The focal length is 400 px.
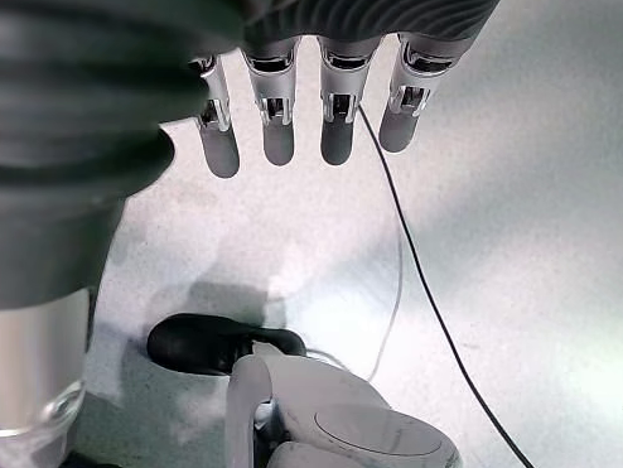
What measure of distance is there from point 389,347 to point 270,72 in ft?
1.617

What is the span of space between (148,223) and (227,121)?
42.6 cm

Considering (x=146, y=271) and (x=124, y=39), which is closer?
(x=124, y=39)

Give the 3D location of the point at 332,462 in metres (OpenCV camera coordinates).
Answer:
(0.008, 0.094, 0.162)

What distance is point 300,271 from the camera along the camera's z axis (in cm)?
55.1

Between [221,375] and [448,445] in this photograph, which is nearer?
[448,445]

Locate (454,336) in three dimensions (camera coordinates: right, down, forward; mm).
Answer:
(200, 144, 565)

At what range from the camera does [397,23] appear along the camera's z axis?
8.1 centimetres

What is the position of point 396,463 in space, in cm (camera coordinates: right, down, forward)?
(3.6, 9.8, 17.0)

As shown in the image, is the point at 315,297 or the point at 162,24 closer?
the point at 162,24

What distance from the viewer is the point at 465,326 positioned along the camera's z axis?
1.862ft

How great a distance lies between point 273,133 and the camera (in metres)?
0.160

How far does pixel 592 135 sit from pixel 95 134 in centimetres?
75.7

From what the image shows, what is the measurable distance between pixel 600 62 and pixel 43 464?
82.5 cm

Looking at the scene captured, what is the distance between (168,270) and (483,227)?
44.5cm

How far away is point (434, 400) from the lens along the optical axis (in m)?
0.558

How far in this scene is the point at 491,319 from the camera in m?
0.573

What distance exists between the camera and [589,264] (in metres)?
0.606

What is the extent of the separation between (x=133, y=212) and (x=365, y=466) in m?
0.461

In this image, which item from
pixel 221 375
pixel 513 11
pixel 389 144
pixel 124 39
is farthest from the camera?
pixel 513 11

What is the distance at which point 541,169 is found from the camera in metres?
0.613

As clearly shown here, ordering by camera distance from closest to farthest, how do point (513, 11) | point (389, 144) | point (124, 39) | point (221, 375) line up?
point (124, 39) < point (389, 144) < point (221, 375) < point (513, 11)

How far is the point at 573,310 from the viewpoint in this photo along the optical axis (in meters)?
0.594
